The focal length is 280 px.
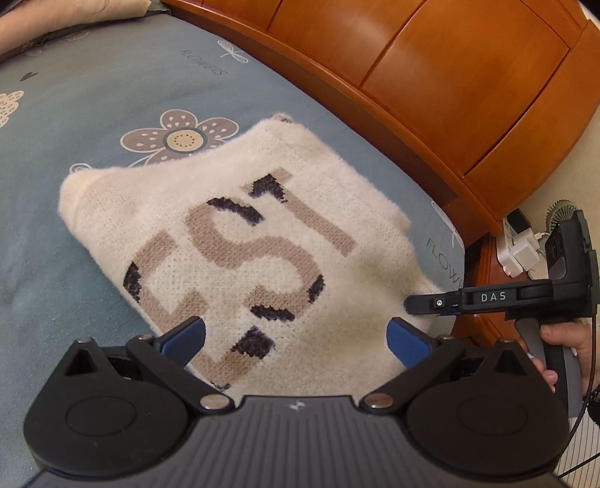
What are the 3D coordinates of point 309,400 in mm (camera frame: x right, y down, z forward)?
(3, 36, 63)

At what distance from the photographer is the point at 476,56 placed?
1.017 feet

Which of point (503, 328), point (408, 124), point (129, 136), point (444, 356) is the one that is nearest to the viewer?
point (444, 356)

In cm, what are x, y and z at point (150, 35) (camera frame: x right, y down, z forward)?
(-35.8, -53.8, 45.9)

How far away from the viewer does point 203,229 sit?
19.2cm

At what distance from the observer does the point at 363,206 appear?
25.2 centimetres

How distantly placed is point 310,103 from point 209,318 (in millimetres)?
477

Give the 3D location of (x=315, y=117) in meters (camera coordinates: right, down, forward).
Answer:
(0.035, -0.253, 0.474)

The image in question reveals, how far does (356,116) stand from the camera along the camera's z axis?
0.481 meters

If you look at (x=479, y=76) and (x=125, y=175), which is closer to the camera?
(x=125, y=175)

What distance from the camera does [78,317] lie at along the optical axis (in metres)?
0.178

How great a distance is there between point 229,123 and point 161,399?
0.394 m

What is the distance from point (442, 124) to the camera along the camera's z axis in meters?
0.416

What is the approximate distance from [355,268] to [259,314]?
90 millimetres

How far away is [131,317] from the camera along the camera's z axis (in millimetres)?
199

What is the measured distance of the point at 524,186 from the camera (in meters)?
0.379

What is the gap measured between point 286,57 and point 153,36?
1.145ft

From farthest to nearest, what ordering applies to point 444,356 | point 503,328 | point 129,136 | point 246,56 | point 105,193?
1. point 246,56
2. point 503,328
3. point 129,136
4. point 105,193
5. point 444,356

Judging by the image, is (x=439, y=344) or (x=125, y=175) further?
(x=125, y=175)

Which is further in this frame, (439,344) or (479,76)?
(479,76)

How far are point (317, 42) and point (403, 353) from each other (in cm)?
56.0

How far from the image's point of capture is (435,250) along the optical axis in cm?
41.1

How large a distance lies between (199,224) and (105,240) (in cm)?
7.6
